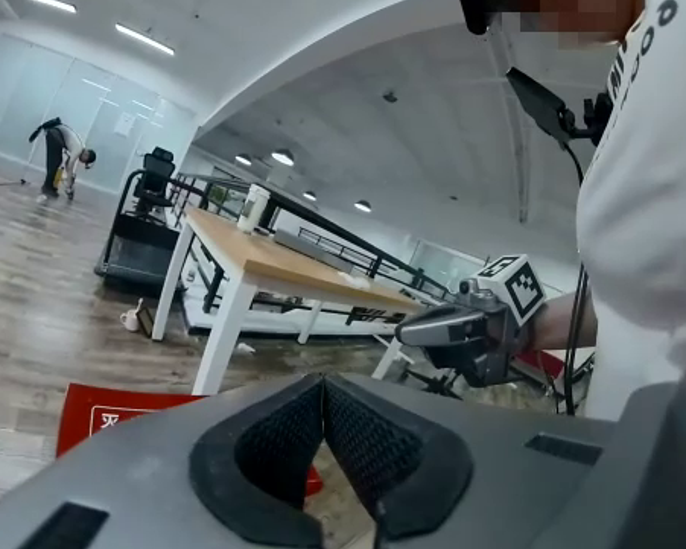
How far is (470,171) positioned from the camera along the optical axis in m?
3.909

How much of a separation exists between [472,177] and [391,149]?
67.35 inches

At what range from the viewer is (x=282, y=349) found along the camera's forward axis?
63.07 inches

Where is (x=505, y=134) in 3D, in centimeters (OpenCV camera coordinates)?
(237.8, -193.4, 262.4)

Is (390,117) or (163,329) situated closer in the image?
(163,329)

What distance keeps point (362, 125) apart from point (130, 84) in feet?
15.331

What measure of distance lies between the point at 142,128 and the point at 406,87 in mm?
4836

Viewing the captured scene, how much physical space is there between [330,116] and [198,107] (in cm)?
287.6

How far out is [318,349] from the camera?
1.867m

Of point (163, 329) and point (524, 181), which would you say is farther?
point (524, 181)

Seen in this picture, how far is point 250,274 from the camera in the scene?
0.472m

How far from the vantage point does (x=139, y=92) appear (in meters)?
2.581

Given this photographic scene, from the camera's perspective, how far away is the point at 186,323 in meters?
1.226

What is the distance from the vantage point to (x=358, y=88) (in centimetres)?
297.8

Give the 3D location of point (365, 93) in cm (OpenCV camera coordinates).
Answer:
(42.7, -283.9, 302.3)

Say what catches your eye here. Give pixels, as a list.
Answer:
- fire extinguisher box (110, 418)

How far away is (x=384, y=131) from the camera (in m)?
3.873

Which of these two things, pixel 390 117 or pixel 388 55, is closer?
pixel 388 55
